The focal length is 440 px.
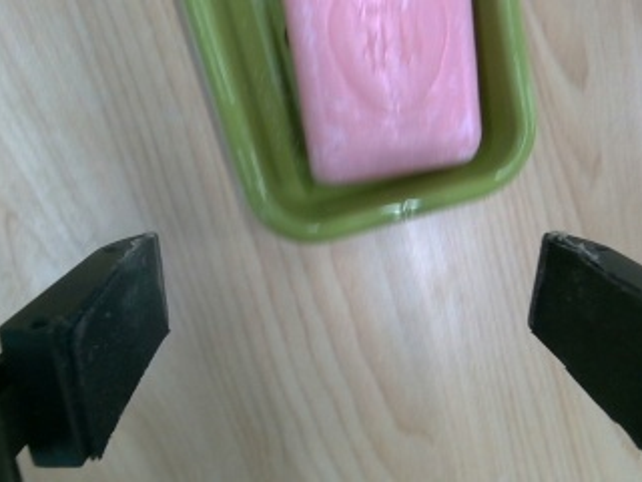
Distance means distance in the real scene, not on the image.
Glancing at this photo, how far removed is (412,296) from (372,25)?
0.343ft

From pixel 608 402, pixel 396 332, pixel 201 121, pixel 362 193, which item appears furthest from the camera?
pixel 396 332

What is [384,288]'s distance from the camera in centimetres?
17.5

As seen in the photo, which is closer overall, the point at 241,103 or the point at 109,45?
the point at 241,103

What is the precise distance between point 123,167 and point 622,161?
0.634 ft

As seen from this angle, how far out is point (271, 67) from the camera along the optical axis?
13.4 cm

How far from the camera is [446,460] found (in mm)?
195

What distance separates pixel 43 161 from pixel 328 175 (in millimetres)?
109

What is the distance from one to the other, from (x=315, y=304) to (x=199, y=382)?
59mm

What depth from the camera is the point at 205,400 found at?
183 millimetres

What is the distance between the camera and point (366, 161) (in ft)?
0.403

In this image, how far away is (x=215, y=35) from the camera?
0.390 feet

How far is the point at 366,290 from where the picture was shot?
17.5 centimetres

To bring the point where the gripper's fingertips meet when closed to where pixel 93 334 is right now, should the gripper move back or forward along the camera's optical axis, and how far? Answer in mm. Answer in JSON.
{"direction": "back", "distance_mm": 48}

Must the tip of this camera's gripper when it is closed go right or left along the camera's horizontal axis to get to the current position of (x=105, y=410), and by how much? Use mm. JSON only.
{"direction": "left", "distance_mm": 43}

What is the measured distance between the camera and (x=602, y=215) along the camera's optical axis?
0.176 metres

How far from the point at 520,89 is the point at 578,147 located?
63 mm

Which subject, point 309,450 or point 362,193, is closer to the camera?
point 362,193

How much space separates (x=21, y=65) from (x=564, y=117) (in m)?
0.199

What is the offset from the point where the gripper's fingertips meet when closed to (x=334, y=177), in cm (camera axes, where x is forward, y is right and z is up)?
(1.4, -0.6, 2.5)

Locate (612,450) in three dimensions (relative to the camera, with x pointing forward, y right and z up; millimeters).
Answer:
(199, 135, -97)

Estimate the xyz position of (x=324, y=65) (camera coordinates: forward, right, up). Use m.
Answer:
(0.114, 0.001, 0.046)

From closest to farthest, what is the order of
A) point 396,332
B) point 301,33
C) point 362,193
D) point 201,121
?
point 301,33, point 362,193, point 201,121, point 396,332

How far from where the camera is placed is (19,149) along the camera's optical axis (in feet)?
0.516

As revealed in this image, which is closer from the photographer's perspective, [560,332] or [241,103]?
[560,332]

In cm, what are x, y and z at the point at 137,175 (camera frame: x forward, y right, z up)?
(16.1, -6.8, 2.4)

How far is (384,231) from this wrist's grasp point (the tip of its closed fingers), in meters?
0.061
